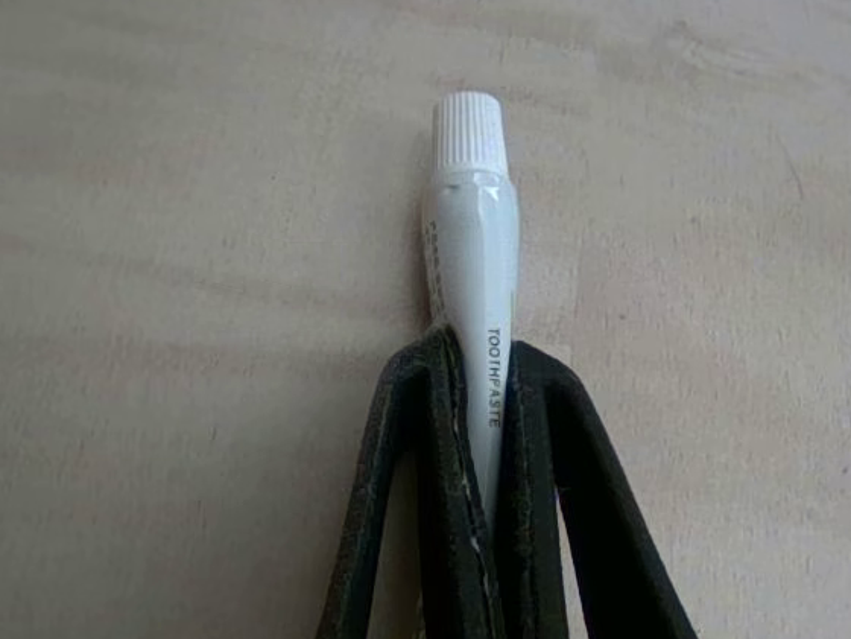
(1) What's the small white tube near (x=473, y=195)'s width?
Solution: 0.4 inches.
(2) Estimate depth: the small white tube near (x=473, y=195).
A: 4.8 inches
B: 9.6 inches
C: 2.5 inches
Solution: A
